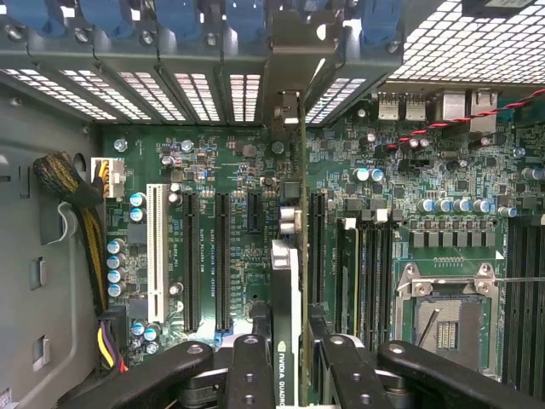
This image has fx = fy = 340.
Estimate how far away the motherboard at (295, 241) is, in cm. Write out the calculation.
Actual span ≈ 28.3 cm
Endpoints: (107, 237), (515, 246)
Apparent span = sqrt((515 - 107)^2 + (246 - 237)^2) = 408 px
Distance from the camera = focal length * actual span / apparent span = 340 * 28.3 / 408 = 23.6 cm
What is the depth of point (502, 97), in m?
0.212
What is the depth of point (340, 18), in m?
0.107
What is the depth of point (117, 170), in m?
0.201
